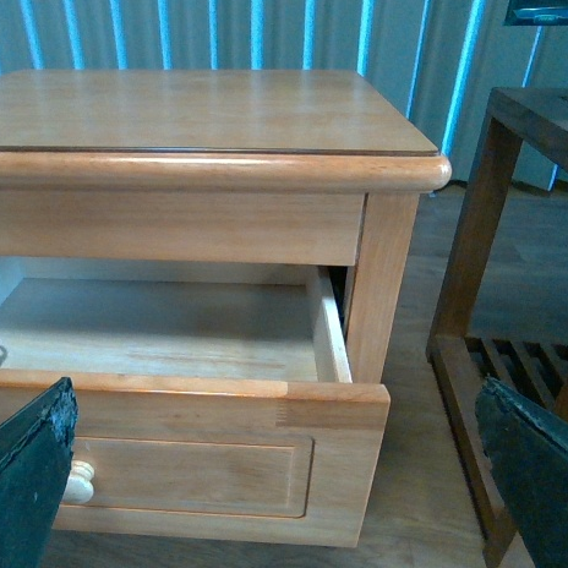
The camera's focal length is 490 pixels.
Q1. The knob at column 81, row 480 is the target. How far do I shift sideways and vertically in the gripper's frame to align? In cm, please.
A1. The gripper should go 9.7 cm left and 18.3 cm down.

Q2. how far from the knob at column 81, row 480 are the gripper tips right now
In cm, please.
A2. Around 23.9 cm to the knob at column 81, row 480.

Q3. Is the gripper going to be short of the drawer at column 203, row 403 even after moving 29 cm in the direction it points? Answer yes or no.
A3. No.

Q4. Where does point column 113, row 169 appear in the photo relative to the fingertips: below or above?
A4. Point column 113, row 169 appears above the fingertips in the photo.

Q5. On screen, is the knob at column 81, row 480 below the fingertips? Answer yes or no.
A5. Yes.

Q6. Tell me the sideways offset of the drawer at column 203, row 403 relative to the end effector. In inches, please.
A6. Just about 0.9 in left.

